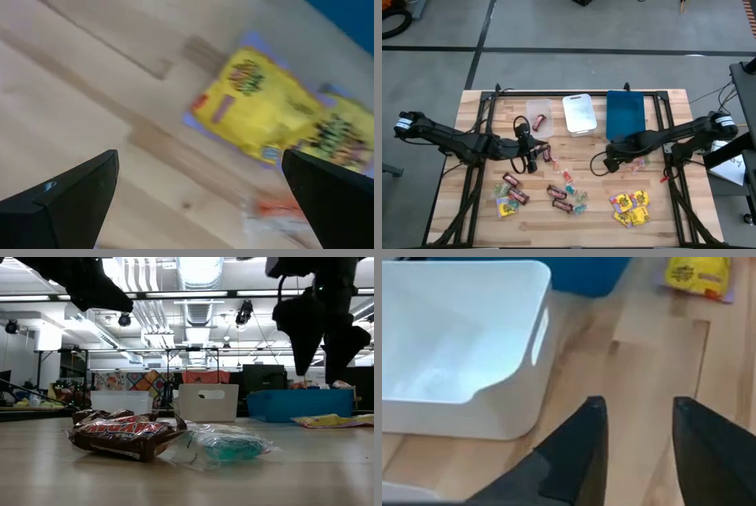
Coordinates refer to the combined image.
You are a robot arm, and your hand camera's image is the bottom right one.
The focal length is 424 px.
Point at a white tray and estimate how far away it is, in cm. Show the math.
Position in the image: (429, 349)
Edges: (413, 261), (413, 434)
Size in pixels = 434 − 261 = 173 px
True size ≈ 15.8 cm
Distance from the camera = focal length × true size ÷ size in pixels = 424 × 15.8 ÷ 173 = 38.7 cm
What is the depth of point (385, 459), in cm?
34.0
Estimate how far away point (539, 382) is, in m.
0.343
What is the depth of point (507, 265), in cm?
37.3
